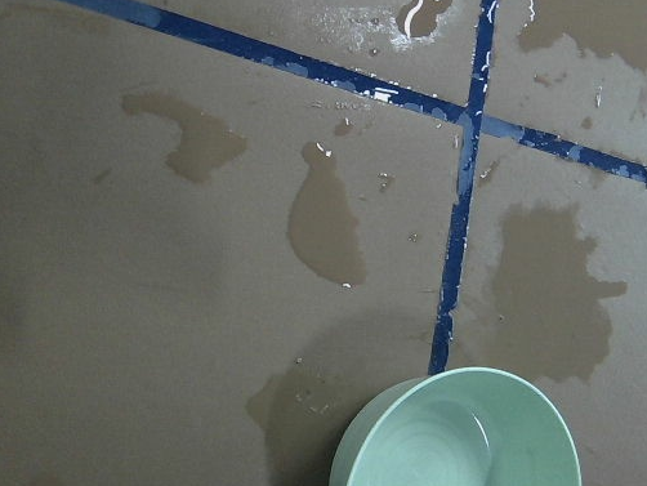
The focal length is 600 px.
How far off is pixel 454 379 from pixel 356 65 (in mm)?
154

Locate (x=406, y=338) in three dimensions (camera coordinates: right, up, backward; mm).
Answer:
(41, -47, -291)

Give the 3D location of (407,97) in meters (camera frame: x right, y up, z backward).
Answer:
(0.042, 0.072, -0.297)

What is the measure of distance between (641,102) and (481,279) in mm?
154

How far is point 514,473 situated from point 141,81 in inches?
9.80

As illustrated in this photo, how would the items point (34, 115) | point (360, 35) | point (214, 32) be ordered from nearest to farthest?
point (34, 115) < point (214, 32) < point (360, 35)

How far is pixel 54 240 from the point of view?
0.24m

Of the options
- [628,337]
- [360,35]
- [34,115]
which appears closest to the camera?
[34,115]

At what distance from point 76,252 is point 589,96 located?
11.05 inches

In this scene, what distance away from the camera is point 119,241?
24.9 centimetres

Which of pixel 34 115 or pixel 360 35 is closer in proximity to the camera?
pixel 34 115

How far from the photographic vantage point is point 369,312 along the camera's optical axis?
28.5cm

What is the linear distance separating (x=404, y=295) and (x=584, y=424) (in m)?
0.13

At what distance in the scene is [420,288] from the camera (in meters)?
0.29

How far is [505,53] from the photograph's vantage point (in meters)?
0.32

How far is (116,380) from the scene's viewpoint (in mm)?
246

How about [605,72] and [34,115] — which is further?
[605,72]

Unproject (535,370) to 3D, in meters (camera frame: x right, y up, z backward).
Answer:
(0.113, -0.068, -0.315)

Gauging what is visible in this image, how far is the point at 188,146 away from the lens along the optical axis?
0.26 m

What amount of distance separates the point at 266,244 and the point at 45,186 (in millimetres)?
91

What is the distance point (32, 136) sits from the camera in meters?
0.24

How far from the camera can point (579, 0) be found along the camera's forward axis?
33.8 cm

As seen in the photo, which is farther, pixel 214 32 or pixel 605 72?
pixel 605 72
